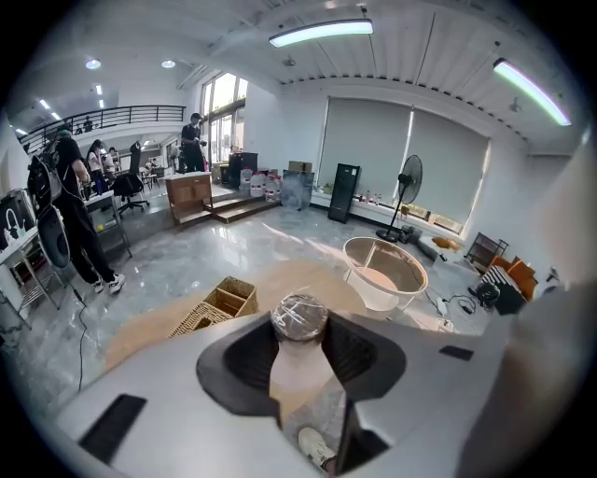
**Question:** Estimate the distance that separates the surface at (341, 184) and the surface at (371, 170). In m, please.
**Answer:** 0.94

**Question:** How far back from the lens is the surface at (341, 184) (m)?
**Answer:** 2.43

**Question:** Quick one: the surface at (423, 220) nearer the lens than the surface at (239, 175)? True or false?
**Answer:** true

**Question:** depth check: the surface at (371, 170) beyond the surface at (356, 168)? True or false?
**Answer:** true

